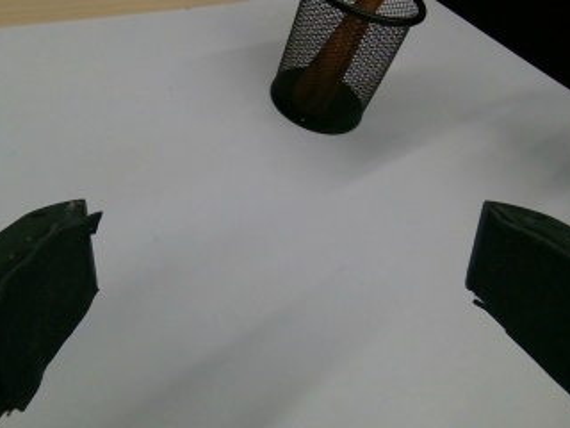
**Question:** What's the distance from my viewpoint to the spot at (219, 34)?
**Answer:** Approx. 367 millimetres.

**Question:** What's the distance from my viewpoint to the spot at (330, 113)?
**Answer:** Approx. 305 millimetres.

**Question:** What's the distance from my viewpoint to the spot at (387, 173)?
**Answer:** Approx. 311 millimetres.

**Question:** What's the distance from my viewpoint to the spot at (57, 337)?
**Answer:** Approx. 72 millimetres.

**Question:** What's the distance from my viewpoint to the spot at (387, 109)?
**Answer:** Approx. 369 millimetres.

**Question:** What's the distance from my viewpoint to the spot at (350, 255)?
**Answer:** Approx. 251 millimetres.

